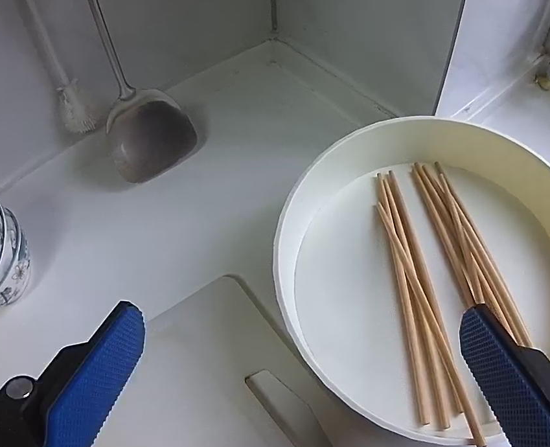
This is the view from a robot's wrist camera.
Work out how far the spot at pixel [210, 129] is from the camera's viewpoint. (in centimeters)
47.1 centimeters

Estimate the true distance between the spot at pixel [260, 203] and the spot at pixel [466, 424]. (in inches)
11.3 inches

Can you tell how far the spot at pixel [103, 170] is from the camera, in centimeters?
45.1 centimeters

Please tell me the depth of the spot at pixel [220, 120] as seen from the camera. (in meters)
0.477 meters

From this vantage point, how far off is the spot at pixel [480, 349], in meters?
0.094 meters

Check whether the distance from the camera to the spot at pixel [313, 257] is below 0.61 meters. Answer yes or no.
Yes

